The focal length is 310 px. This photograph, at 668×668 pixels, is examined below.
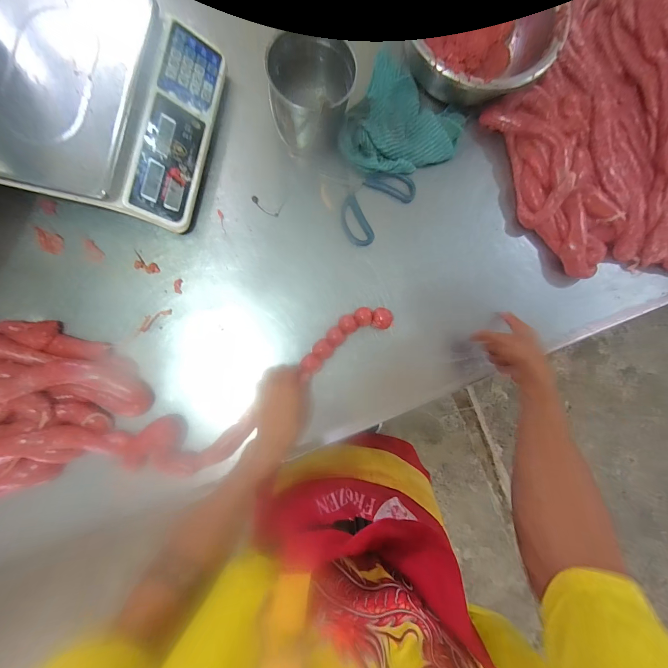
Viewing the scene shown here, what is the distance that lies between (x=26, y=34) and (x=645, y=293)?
114.8 cm

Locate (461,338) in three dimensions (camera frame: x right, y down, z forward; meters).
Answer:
(0.248, 0.008, 0.595)

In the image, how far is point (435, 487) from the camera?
1398 millimetres

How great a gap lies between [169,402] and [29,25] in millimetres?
583

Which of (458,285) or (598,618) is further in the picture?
(458,285)

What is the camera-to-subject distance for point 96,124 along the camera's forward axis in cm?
45.2

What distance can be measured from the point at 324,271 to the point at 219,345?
23.3 cm

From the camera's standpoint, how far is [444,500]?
4.562ft

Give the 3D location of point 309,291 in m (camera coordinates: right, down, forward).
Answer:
(-0.045, -0.079, 0.570)

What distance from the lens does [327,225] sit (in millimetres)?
575

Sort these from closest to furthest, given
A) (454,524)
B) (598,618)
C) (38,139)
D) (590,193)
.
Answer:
(598,618) → (38,139) → (590,193) → (454,524)

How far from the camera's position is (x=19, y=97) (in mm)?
442

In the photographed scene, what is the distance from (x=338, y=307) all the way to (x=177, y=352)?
0.966 feet

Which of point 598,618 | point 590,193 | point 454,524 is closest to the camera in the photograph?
point 598,618

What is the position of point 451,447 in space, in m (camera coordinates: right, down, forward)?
(0.536, 0.516, 1.400)

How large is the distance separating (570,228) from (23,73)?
0.91 metres

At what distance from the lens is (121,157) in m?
0.45

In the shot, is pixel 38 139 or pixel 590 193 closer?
pixel 38 139

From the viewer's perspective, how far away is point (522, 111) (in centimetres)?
56.7

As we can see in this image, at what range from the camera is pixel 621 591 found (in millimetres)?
246

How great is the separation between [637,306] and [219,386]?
0.85 metres

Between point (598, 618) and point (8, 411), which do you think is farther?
point (8, 411)

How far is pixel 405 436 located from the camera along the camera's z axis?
1403mm
